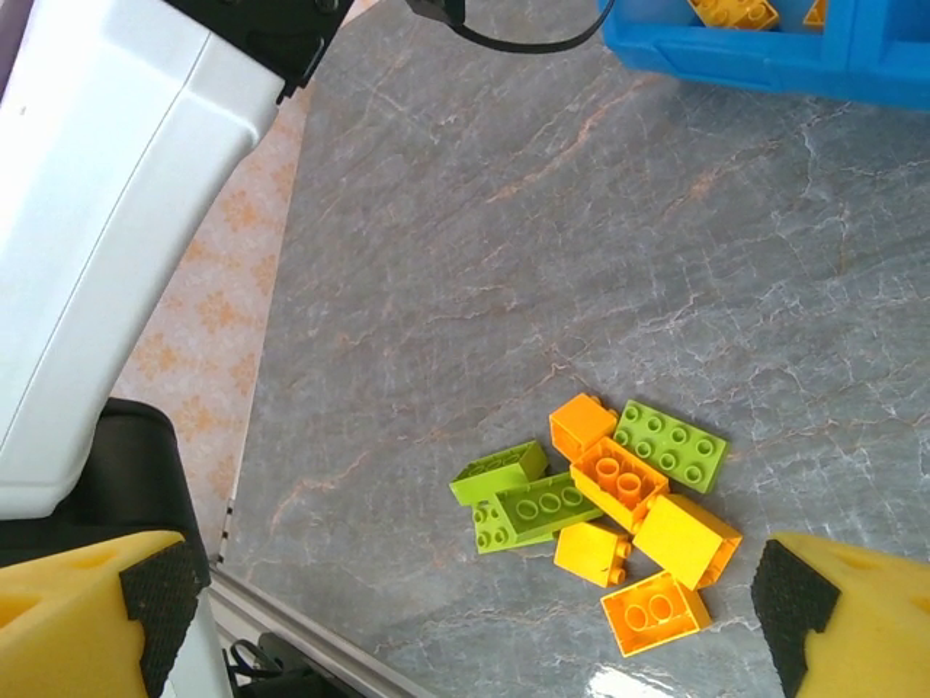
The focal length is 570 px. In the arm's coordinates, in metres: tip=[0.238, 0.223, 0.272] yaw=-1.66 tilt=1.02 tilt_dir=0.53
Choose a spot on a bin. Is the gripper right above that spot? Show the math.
Bin: pixel (727, 51)
Going straight down, the gripper lands at: (840, 537)
Offset right in the picture: about 0.003 m
Offset up in the picture: about 0.248 m
Picture right, in the arm's axes = (cos(yaw), sin(yaw)) = (cos(-1.66), sin(-1.66)) = (-0.089, -0.996)
Picture up, in the arm's axes = (-sin(yaw), cos(yaw)) = (0.996, -0.089)
Move = offset right * picture right + offset up * picture up = 0.003 * (-0.089, -0.996) + 0.248 * (0.996, -0.089) = (0.247, -0.025) m
Target = tip + move = (0.238, 0.223) + (0.247, -0.025) = (0.485, 0.198) m
Distance to move = sqrt(0.247^2 + (-0.025)^2) = 0.248 m
Lined up (within 0.02 m)? 0.248 >= 0.02, so no
